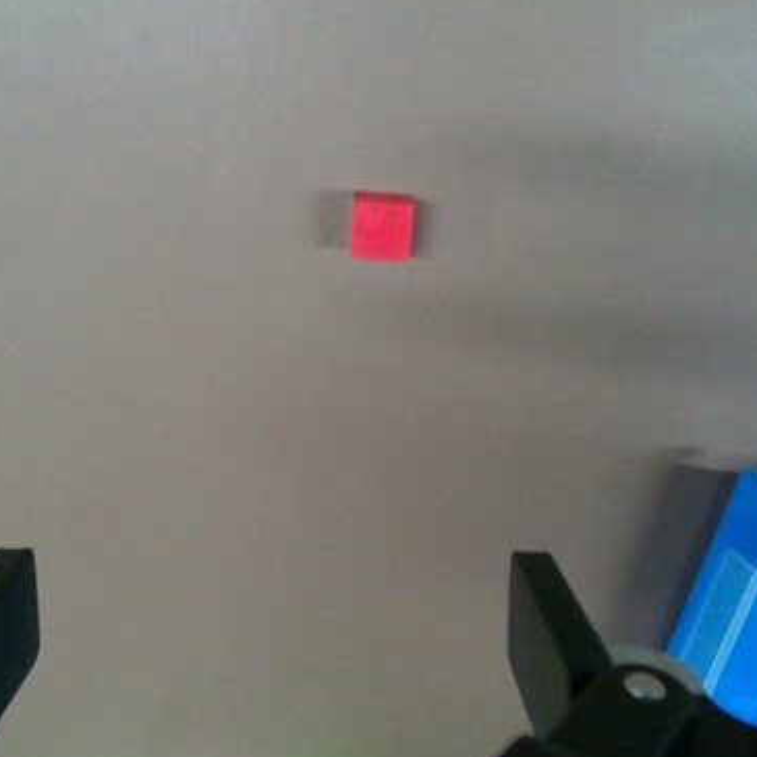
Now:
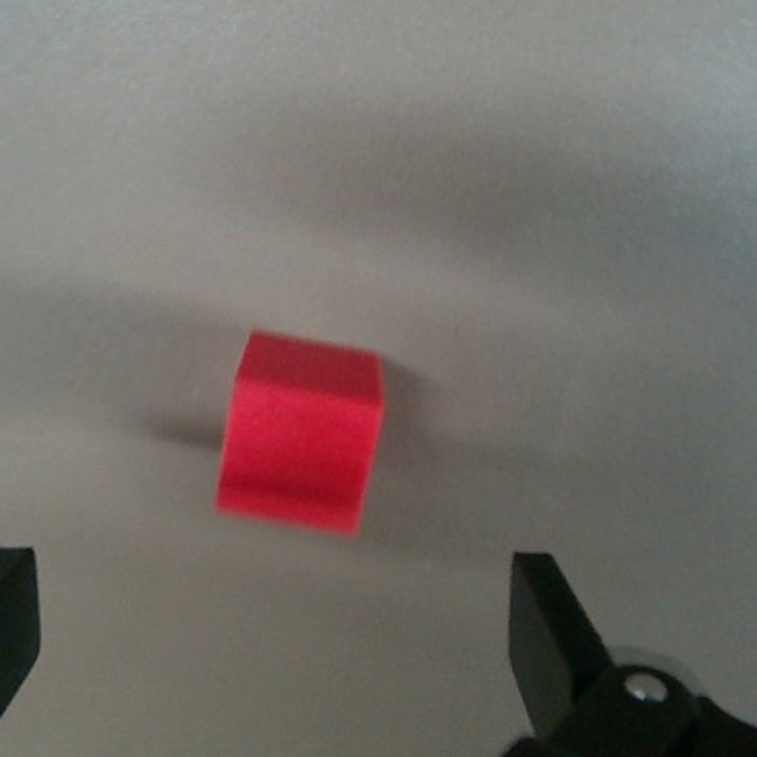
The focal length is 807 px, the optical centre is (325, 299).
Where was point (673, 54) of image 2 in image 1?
[528, 52]
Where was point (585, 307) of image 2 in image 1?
[508, 163]
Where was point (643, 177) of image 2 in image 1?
[524, 104]
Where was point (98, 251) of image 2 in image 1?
[299, 163]
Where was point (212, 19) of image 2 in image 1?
[341, 61]
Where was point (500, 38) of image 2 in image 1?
[457, 54]
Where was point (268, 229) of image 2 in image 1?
[370, 145]
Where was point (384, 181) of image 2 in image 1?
[417, 119]
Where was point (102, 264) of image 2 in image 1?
[301, 168]
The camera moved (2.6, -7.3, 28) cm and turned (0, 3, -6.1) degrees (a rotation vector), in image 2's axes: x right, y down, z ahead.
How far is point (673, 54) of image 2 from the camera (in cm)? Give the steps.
In image 1: (528, 52)
Lens distortion: small
With the camera's turn undone = (528, 52) rotated by (0, -3, 6.1) degrees = (508, 76)
Shift in x = 508 - 673 = -165 px
Pixels from centre = 508 - 325 = 183 px
Depth = (focal length * move right - pixels from centre * move ahead) / shift = (807 * 2.6 - 183 * 28) / (-165) = (2098.2 - 5124) / (-165) = -3025.8 / (-165) = 18.3 cm
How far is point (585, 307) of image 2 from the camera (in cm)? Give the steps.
In image 1: (508, 163)
Lens distortion: small
With the camera's turn undone = (508, 163) rotated by (0, -3, 6.1) degrees = (477, 182)
Shift in y = 182 - 307 = -125 px
Pixels from centre = 182 - 299 = -117 px
Depth = (focal length * move down - pixels from centre * move ahead) / shift = (807 * (-7.3) - (-117) * 28) / (-125) = (-5891.1 - (-3276)) / (-125) = -2615.1 / (-125) = 20.9 cm
